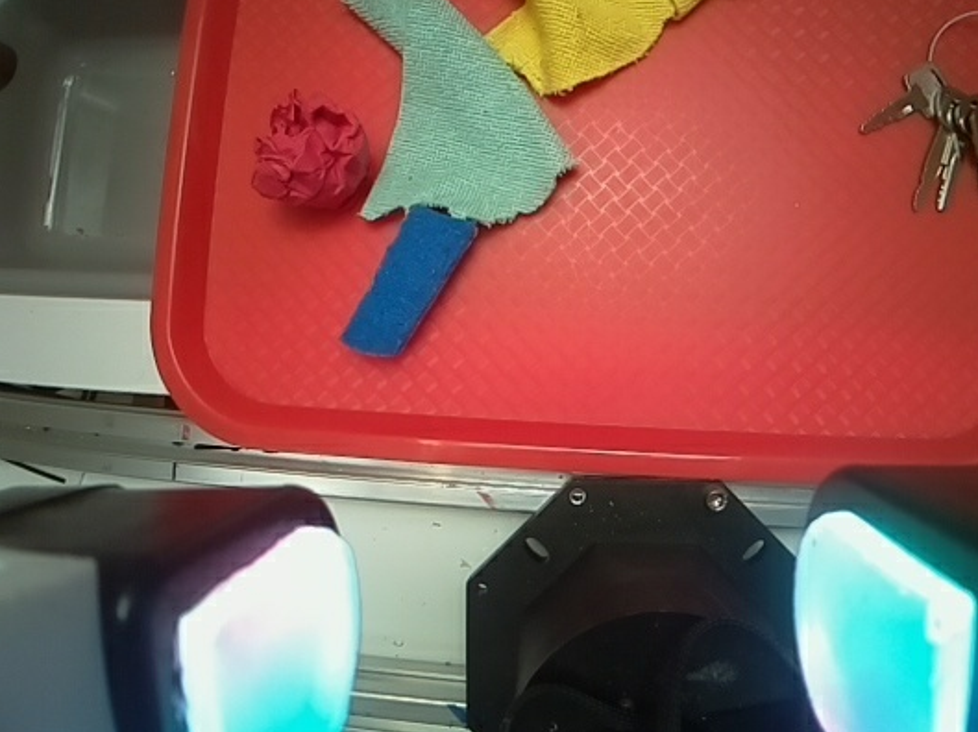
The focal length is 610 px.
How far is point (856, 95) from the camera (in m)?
0.284
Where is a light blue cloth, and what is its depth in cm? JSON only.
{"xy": [457, 109], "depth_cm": 28.1}
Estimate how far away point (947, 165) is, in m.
0.278
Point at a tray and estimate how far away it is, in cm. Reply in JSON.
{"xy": [734, 350], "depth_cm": 27.7}
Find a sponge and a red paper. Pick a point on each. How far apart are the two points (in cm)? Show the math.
Sponge: pixel (405, 283), depth ≈ 26.3 cm
Red paper: pixel (311, 154), depth ≈ 25.3 cm
Gap across the image ≈ 6.6 cm
Depth gap = 26.3 − 25.3 = 1.0 cm
Total distance = √(gap across the image² + depth gap²) = √(6.6² + 1.0²) = 6.7 cm
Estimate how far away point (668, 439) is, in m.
0.271
